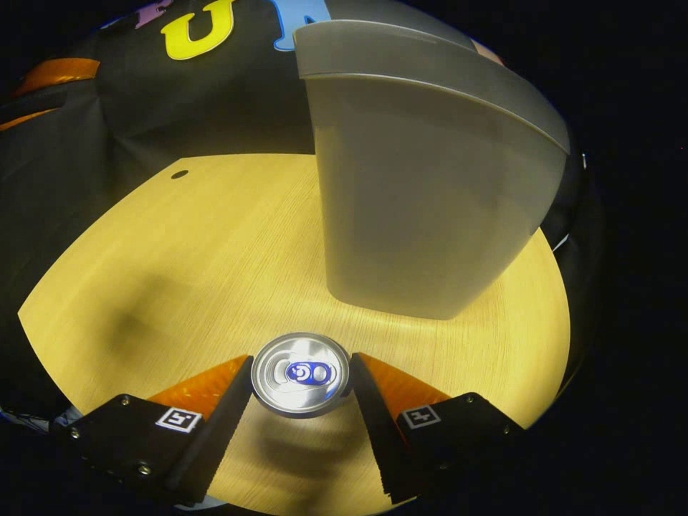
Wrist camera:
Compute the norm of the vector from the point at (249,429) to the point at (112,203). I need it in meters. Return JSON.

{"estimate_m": 0.994}

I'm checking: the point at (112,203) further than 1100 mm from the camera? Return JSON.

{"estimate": false}

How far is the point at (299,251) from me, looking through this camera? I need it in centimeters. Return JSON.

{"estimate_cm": 31.1}

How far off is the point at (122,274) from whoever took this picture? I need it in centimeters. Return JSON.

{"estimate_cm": 24.8}

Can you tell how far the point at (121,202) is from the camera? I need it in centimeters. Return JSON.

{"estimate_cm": 40.3}

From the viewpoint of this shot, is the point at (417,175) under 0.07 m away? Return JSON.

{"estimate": false}

